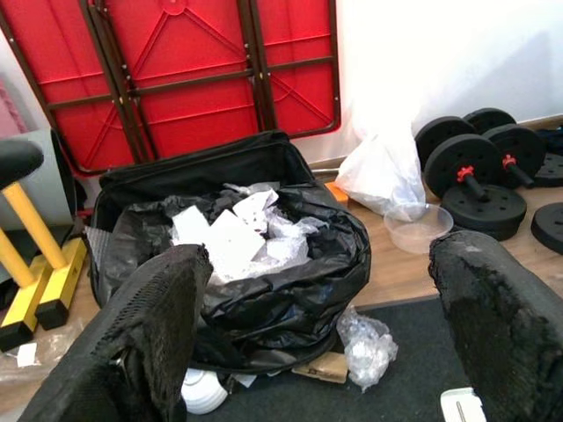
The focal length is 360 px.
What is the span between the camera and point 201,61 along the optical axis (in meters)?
1.01

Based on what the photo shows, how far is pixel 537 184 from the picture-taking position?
110.7cm

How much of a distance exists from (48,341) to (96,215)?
320 mm

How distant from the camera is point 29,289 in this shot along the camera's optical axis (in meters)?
0.92

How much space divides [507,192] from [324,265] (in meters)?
0.67

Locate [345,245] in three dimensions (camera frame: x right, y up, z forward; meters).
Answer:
(0.116, -0.071, 0.649)

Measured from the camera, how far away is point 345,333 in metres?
0.69

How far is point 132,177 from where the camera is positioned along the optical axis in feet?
2.73

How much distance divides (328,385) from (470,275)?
2.114 feet

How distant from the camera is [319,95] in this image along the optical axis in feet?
3.64

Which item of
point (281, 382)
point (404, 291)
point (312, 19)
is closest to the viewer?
point (281, 382)

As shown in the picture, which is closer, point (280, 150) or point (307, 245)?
point (307, 245)

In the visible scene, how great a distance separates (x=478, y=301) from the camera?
75 mm

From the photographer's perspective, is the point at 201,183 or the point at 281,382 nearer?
the point at 281,382

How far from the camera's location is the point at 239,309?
2.017ft

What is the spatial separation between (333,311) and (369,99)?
81.7 cm

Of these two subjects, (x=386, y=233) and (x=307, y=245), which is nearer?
(x=307, y=245)

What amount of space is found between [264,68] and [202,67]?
0.18 m

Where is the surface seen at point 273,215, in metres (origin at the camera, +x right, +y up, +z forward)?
(-0.016, -0.019, 0.738)

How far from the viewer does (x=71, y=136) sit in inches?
41.49

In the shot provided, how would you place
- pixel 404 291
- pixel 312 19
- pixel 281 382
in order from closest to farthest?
pixel 281 382 < pixel 404 291 < pixel 312 19

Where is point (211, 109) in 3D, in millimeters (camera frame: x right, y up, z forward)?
(-208, 292, 1076)

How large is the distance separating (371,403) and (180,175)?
0.62 metres
